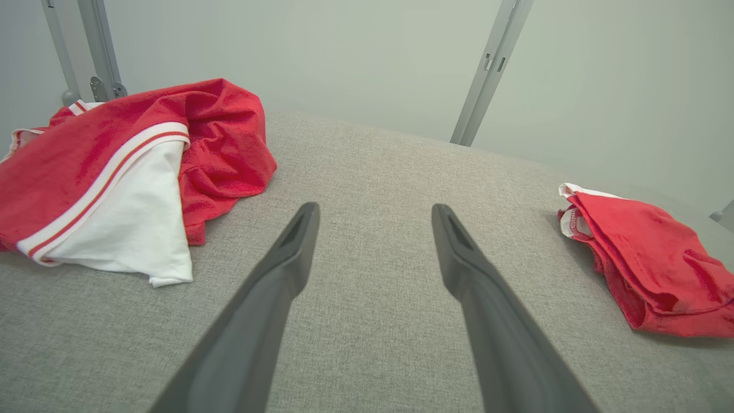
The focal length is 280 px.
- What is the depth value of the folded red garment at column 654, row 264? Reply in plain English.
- The estimated depth of the folded red garment at column 654, row 264 from the camera is 24.2 centimeters.
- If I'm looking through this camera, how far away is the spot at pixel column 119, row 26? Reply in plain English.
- From the viewpoint of this photo, the spot at pixel column 119, row 26 is 69.3 centimeters away.
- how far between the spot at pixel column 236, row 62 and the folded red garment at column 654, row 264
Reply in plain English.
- The distance separating the spot at pixel column 236, row 62 and the folded red garment at column 654, row 264 is roughly 89.2 centimeters.
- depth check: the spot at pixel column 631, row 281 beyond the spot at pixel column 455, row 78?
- No
